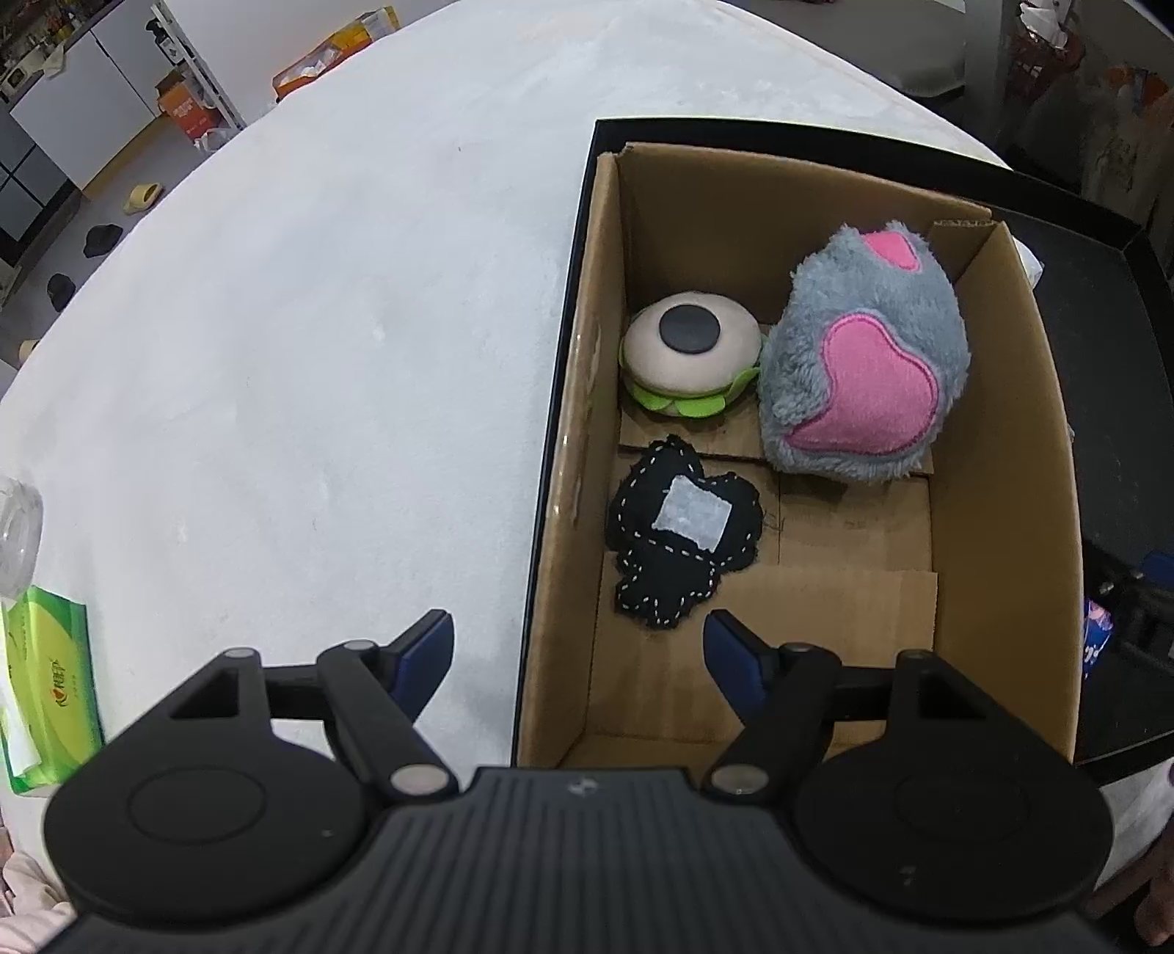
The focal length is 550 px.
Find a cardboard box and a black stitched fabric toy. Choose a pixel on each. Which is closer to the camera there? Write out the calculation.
Cardboard box: at (1013, 412), depth ≈ 14.3 cm
Black stitched fabric toy: at (679, 533), depth ≈ 19.4 cm
Comparison: 14.3 < 19.4
Answer: cardboard box
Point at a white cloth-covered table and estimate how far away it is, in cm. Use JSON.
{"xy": [294, 331], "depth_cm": 29.7}
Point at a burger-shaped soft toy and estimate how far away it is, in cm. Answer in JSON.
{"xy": [690, 353], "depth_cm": 20.2}
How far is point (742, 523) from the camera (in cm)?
19.7
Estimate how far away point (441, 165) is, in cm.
32.6
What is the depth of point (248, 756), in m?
0.06
